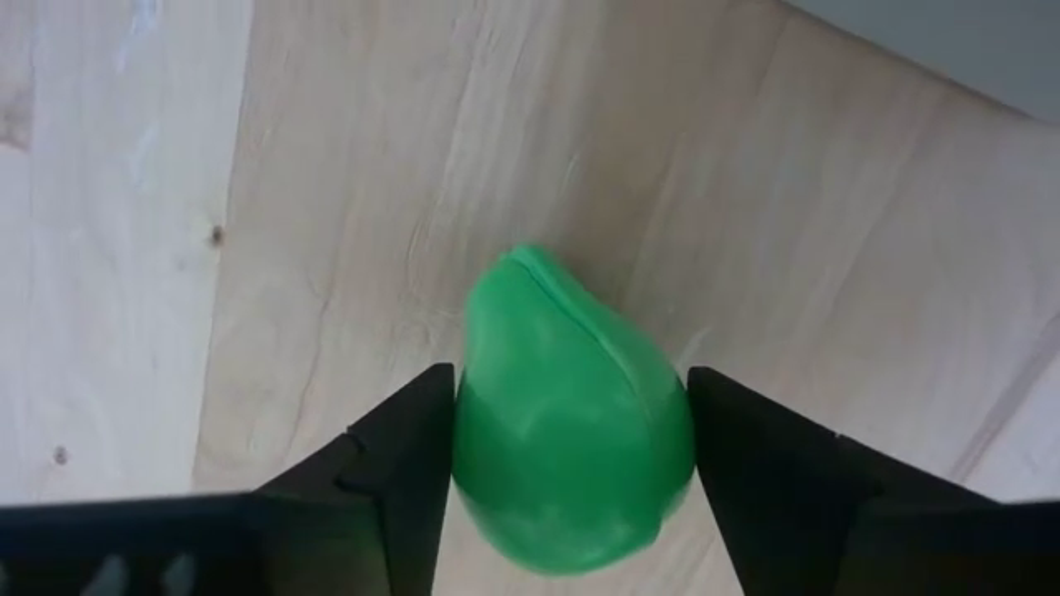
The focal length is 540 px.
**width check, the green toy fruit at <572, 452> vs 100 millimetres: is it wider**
No.

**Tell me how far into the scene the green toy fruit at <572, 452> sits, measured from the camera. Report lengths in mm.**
About 88 millimetres.

